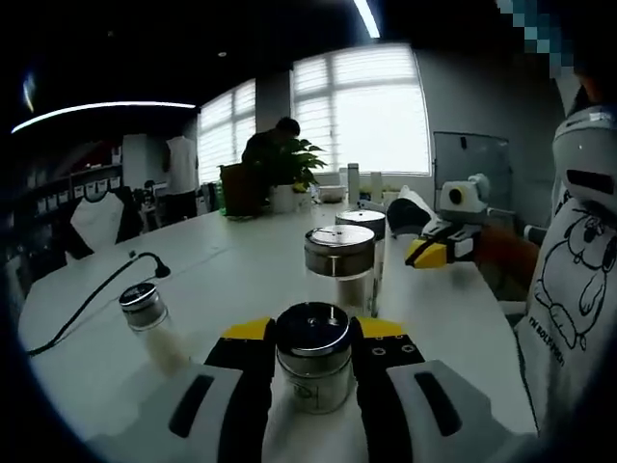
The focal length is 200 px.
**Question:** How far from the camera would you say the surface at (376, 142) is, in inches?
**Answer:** 84.7

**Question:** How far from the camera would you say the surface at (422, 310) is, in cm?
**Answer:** 22.6

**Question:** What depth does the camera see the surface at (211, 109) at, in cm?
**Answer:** 312.2

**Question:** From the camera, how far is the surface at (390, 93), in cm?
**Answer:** 188.4

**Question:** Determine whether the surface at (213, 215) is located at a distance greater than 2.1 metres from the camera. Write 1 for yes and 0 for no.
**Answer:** 0

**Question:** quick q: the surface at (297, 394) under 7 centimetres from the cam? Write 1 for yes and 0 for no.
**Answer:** 0

